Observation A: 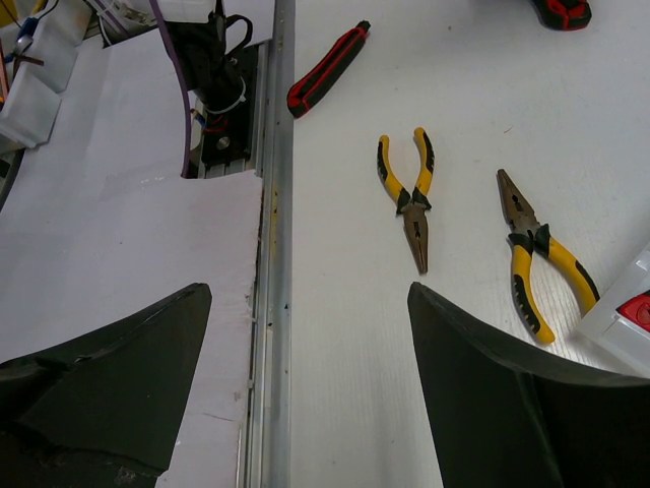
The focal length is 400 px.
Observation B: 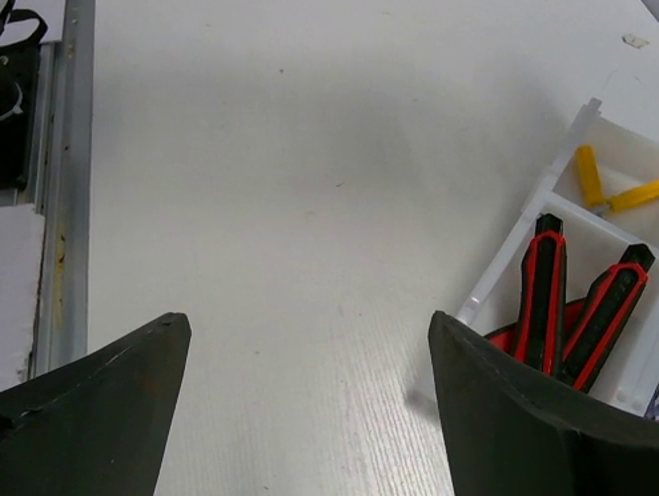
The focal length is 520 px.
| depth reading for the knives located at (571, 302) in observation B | 424 mm. |
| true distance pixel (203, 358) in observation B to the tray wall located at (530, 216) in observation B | 280 mm. |
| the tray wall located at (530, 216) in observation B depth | 401 mm. |
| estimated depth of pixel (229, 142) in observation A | 522 mm. |
